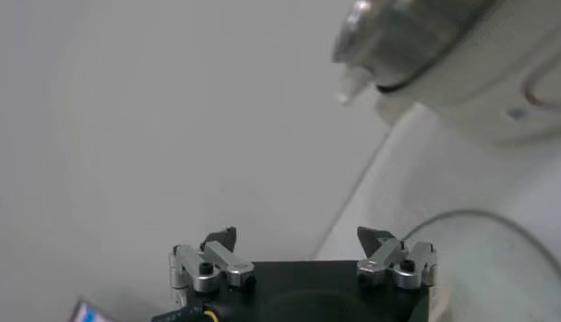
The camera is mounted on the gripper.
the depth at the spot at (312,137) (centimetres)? 68.1
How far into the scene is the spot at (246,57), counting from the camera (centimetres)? 64.2
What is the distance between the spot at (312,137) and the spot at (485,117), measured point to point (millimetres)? 400
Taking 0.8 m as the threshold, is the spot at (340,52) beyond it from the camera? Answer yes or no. No.
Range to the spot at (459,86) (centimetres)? 28.9
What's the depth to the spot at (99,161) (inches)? 27.6
